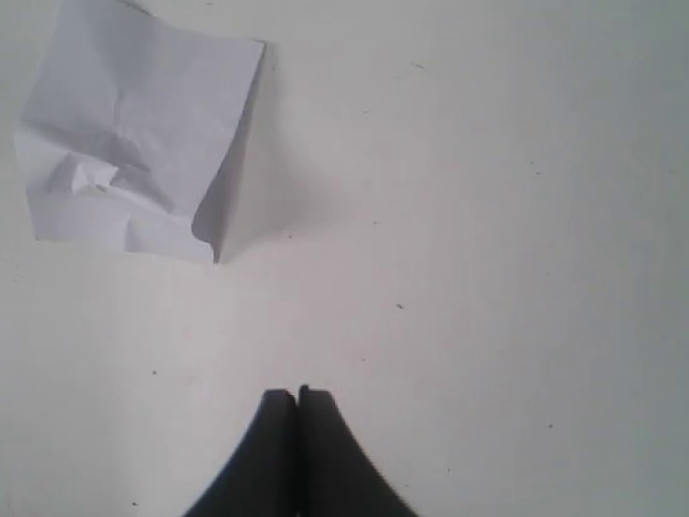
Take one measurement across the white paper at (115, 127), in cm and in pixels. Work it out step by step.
True span ≈ 10.4 cm
Edge pixels: (27, 106), (224, 154)
Span in pixels = √((224 − 27)² + (154 − 106)²) = 203 px
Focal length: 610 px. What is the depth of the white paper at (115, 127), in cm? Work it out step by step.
Distance from the camera = focal length × true span ÷ span in pixels = 610 × 10.4 ÷ 203 = 31.3 cm
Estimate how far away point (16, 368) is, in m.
0.360
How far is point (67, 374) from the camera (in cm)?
35.6
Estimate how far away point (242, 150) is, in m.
0.322
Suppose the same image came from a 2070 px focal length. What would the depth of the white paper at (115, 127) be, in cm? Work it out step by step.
Distance from the camera = focal length × true span ÷ span in pixels = 2070 × 10.4 ÷ 203 = 106.0 cm
